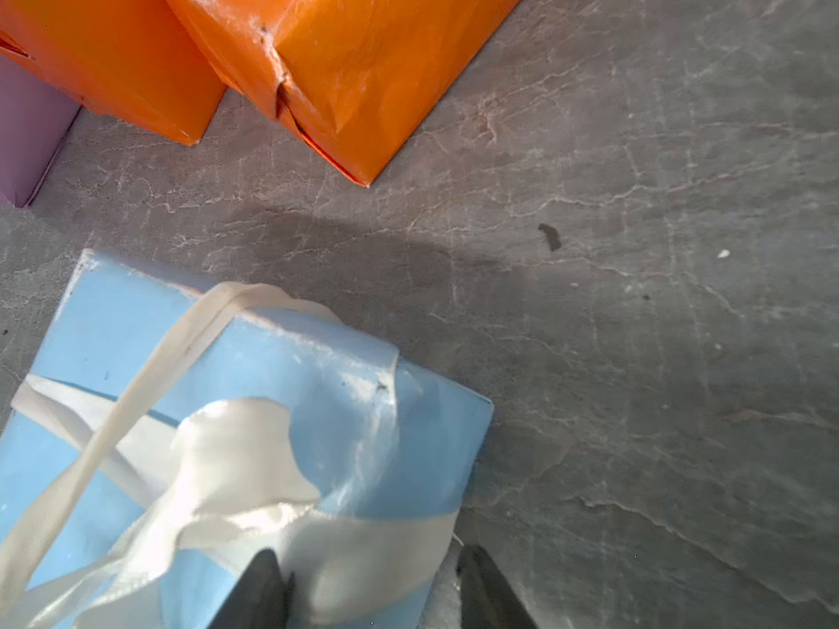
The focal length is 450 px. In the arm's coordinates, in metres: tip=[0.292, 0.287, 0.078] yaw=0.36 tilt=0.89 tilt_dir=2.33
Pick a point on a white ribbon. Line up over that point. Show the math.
White ribbon: at (252, 511)
Spot straight below the gripper: (372, 569)
Offset right in the picture ≈ -0.019 m
Offset up in the picture ≈ 0.011 m
Picture right, in the arm's axes = (cos(yaw), sin(yaw)) = (cos(0.36), sin(0.36)) = (0.936, 0.352)
Picture up, in the arm's axes = (-sin(yaw), cos(yaw)) = (-0.352, 0.936)
Move = offset right * picture right + offset up * picture up = -0.019 * (0.936, 0.352) + 0.011 * (-0.352, 0.936) = (-0.022, 0.004) m
New position = tip + move = (0.292, 0.287) + (-0.022, 0.004) = (0.270, 0.291) m
Distance to move = sqrt((-0.022)^2 + 0.004^2) = 0.022 m
Lined up already (within 0.02 m)? 0.022 >= 0.02, so no
